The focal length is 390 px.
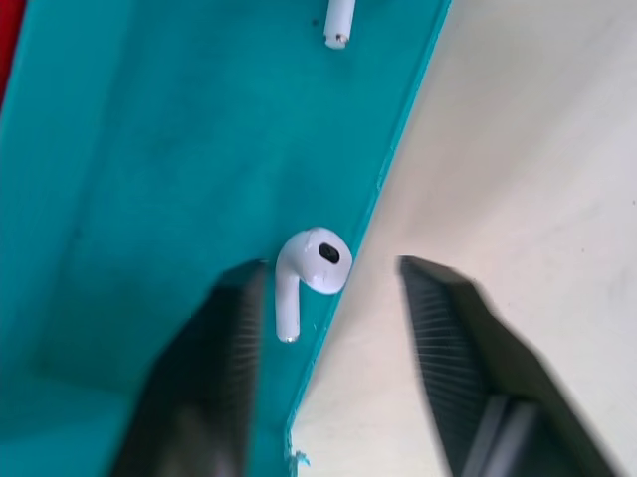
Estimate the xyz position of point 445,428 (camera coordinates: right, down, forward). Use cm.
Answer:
(2.4, 3.5, 7.2)

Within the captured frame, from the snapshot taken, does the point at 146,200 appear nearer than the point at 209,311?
No

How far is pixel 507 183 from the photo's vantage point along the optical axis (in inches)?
4.65

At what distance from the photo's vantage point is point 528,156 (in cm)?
11.7

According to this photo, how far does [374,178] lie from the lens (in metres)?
0.112

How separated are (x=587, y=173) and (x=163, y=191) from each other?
4.97 inches

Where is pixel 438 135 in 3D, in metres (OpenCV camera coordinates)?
(0.036, -0.029, 0.112)

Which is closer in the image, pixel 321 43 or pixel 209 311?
pixel 209 311

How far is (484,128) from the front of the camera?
0.114 metres

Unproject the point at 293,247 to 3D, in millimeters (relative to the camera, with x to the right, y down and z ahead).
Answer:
(-5, 3, 107)

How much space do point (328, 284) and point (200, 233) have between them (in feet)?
0.130

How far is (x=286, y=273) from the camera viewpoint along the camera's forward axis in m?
0.110

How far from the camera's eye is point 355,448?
0.130 metres

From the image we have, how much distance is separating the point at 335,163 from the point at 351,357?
0.060 meters

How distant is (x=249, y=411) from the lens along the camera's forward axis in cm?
7.4

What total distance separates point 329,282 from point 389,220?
0.028 m

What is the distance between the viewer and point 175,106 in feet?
0.344

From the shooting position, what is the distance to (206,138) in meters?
0.107

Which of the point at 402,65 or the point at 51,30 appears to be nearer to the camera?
the point at 51,30

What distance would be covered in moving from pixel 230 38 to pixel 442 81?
0.193 feet
